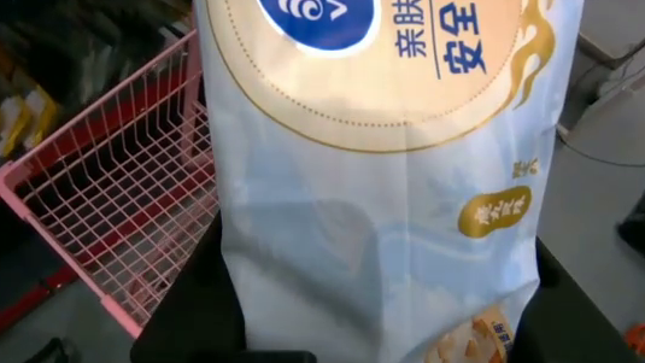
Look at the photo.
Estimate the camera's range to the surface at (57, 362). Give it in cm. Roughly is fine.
102 centimetres
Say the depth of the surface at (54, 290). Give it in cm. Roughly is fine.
107 centimetres
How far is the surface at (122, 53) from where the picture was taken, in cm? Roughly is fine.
84 centimetres
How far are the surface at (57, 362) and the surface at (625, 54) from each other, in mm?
2623 millimetres
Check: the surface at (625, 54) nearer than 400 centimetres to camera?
yes
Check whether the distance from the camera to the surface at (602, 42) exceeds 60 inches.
yes
